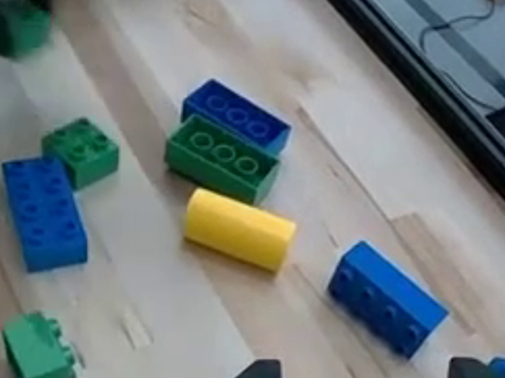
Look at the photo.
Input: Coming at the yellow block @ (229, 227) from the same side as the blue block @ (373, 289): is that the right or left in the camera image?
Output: right
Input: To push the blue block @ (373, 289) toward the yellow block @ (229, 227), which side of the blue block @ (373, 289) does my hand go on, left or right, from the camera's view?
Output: right
